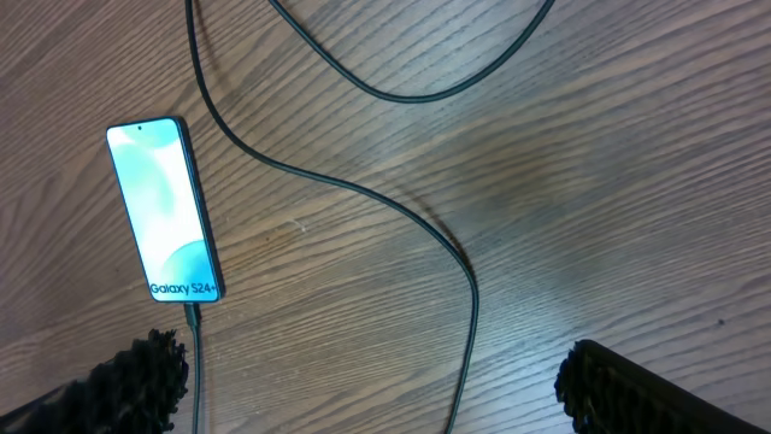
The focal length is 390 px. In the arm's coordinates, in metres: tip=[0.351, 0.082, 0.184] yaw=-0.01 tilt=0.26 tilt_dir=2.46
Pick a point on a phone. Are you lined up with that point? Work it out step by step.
Phone: at (148, 144)
Spot straight below the gripper: (439, 195)
Offset right in the image ≈ -0.232 m
Offset up in the image ≈ 0.031 m
Image right, in the arm's axes = (cos(yaw), sin(yaw)) = (cos(-0.01), sin(-0.01)) = (1.000, -0.010)
Image up, in the arm's axes = (-sin(yaw), cos(yaw)) = (0.010, 1.000)
Move = offset right * image right + offset up * image up = -0.232 * (1.000, -0.010) + 0.031 * (0.010, 1.000) = (-0.232, 0.033) m
Target = tip + move = (0.351, 0.082) + (-0.232, 0.033) = (0.119, 0.115) m
Distance to move = sqrt((-0.232)^2 + 0.033^2) = 0.234 m
Lined up (within 0.02 m)? 0.234 >= 0.02, so no
